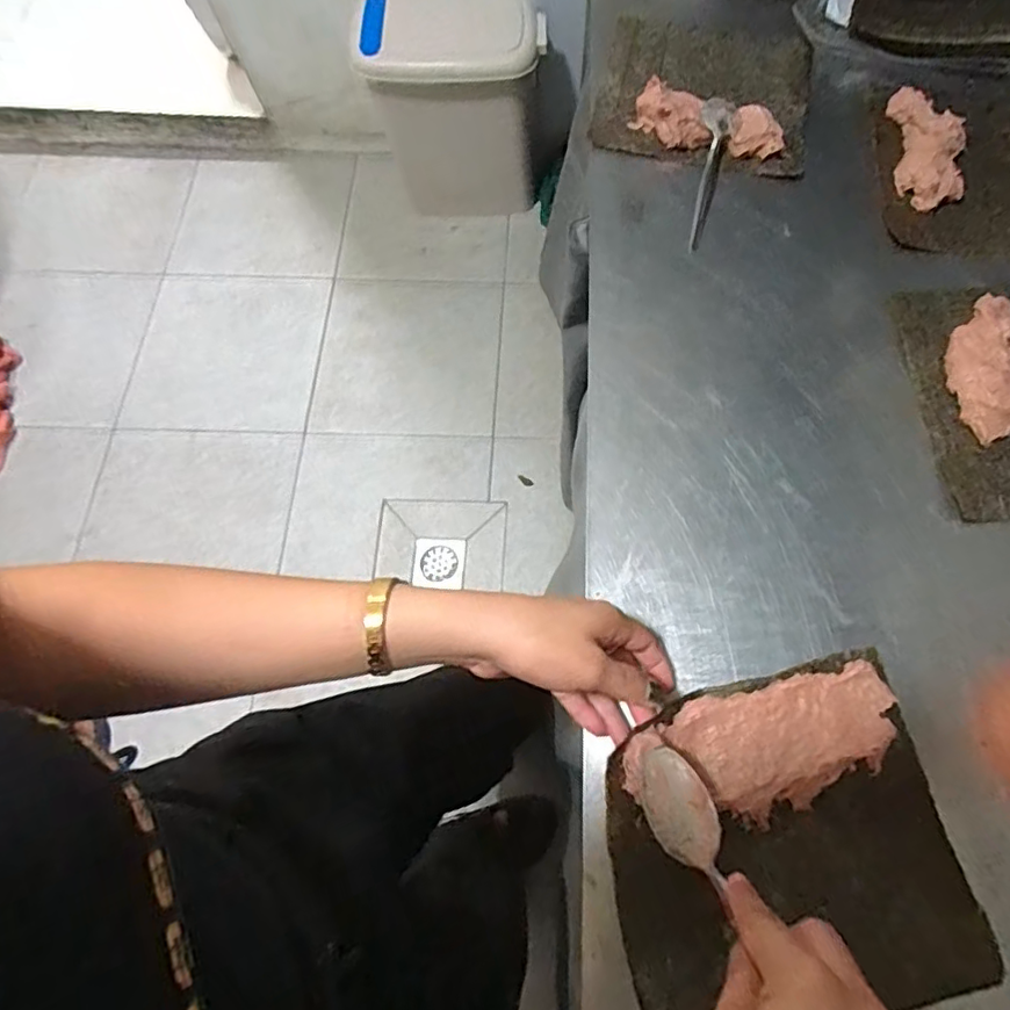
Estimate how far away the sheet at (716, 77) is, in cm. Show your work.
Endpoints: (596, 82), (807, 110)
Physical span ≈ 20.1 cm
Span in the image = sqrt((807 - 596)^2 + (110 - 82)^2) = 213 px
Focal length ≈ 650 px
Distance = focal length * physical span / span in the image = 650 * 20.1 / 213 = 61.3 cm
